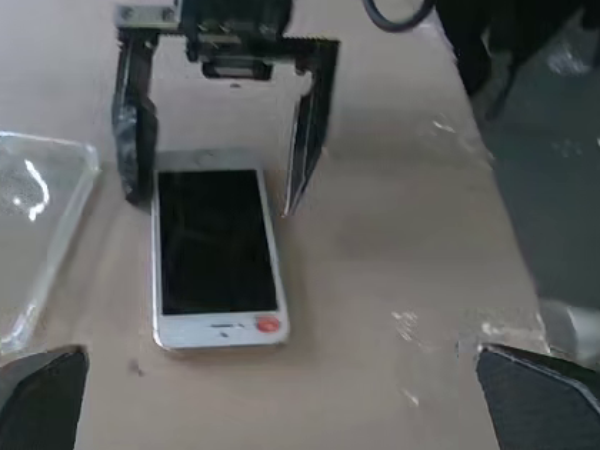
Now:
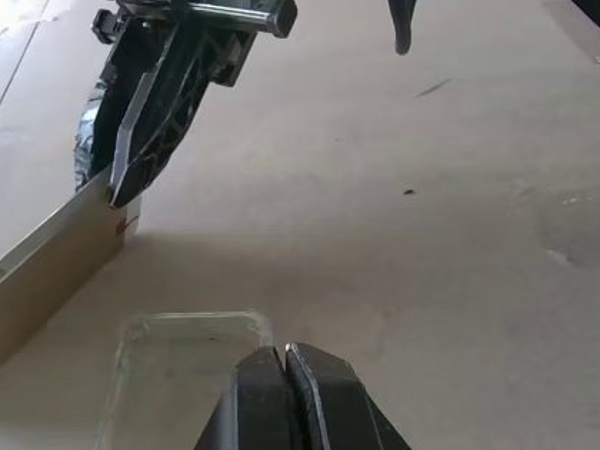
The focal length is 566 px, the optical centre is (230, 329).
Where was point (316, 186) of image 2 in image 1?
[167, 64]
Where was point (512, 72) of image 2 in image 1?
[350, 9]
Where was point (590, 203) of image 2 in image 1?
[358, 117]
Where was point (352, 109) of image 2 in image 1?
hidden
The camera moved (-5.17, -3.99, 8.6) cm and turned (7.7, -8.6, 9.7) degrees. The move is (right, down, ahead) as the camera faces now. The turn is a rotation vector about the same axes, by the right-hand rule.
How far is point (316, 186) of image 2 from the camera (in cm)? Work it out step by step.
Match in image 1: (167, 64)
Lens distortion: small
Without the rotation = (167, 64) rotated by (-7.7, 8.6, -9.7) degrees = (218, 160)
Parallax in x = 218 − 316 = -98 px
Pixels from centre = 218 − 230 = -12 px
Depth = (focal length × move right − pixels from centre × move ahead) ÷ parallax = (566 × (-5.17) − (-12) × 8.6) ÷ (-98) = (-2926.22 − (-103.2)) ÷ (-98) = -2823.02 ÷ (-98) = 28.8 cm
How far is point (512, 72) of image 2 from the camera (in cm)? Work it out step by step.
Match in image 1: (350, 9)
Lens distortion: small
Without the rotation = (350, 9) rotated by (-7.7, 8.6, -9.7) degrees = (382, 72)
Parallax in x = 382 − 512 = -130 px
Pixels from centre = 382 − 230 = 152 px
Depth = (focal length × move right − pixels from centre × move ahead) ÷ parallax = (566 × (-5.17) − 152 × 8.6) ÷ (-130) = (-2926.22 − 1307.2) ÷ (-130) = -4233.42 ÷ (-130) = 32.6 cm
